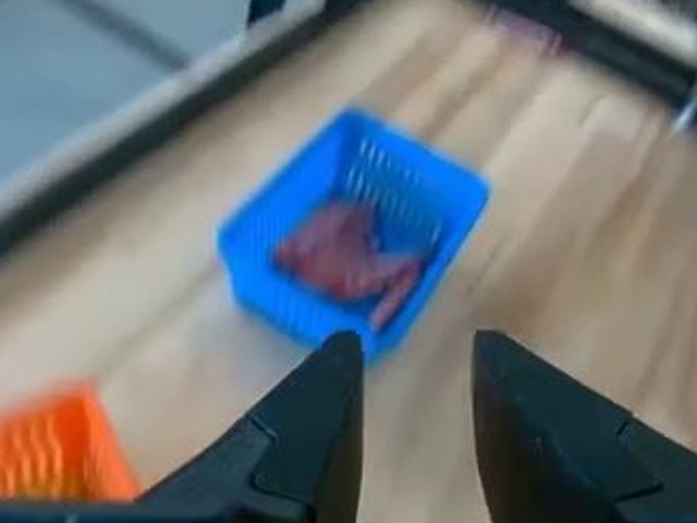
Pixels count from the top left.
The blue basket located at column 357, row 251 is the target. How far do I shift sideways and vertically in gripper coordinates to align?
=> 0.014 m left, then 0.104 m down
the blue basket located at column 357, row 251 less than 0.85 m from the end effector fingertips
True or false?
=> true
